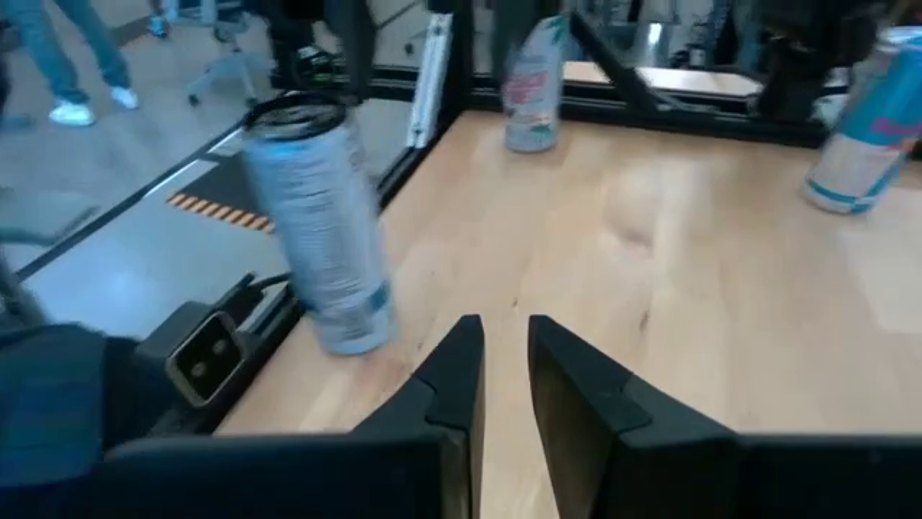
Next: overall length of the can at pixel (319, 229). Round it. Write numbers in words.
Answer:
Sixteen centimetres.
gripper aperture needed for the can at pixel (319, 229)? Round it. Write numbers in words.
Answer:
Six centimetres.
